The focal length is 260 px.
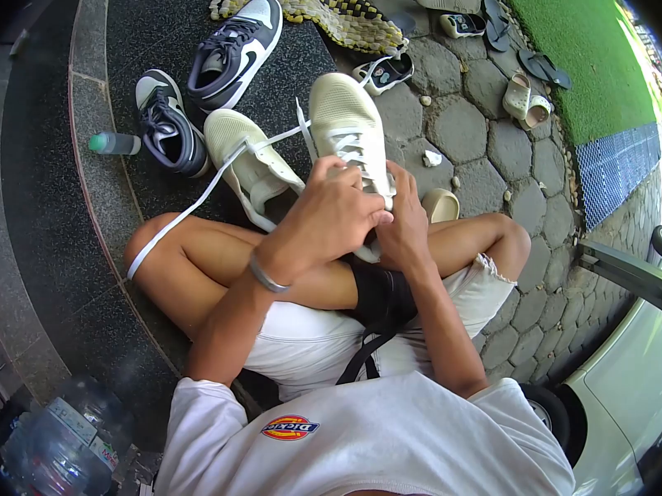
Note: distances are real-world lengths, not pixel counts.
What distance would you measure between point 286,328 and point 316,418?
140 mm

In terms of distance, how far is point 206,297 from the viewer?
0.294 m

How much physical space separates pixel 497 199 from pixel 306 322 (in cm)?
64.5

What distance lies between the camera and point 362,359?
13.77 inches

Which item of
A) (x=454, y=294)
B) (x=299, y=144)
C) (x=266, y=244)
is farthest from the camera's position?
(x=299, y=144)

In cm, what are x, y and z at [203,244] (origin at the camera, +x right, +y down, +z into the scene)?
(-16.4, -0.5, 30.0)

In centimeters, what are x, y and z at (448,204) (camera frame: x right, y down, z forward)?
(28.1, -10.5, 56.1)

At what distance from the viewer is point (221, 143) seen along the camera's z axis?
1.191 ft

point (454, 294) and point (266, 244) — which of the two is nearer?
point (266, 244)

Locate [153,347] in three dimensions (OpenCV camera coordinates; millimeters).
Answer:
(-327, 180, 359)

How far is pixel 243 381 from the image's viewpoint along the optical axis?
618mm

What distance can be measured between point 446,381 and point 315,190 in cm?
35.8

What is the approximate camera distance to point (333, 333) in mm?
405

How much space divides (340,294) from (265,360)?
0.509 feet

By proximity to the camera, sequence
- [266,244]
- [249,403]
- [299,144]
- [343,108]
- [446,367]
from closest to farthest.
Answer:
[266,244] < [343,108] < [446,367] < [299,144] < [249,403]

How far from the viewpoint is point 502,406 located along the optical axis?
0.756 feet

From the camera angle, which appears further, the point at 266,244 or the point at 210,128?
the point at 210,128

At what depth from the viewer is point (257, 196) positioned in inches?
14.19

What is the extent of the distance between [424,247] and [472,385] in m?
0.242

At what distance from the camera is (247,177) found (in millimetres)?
377

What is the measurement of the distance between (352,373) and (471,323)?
0.233 m

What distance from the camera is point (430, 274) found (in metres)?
0.340

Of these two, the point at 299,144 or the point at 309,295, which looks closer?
the point at 309,295
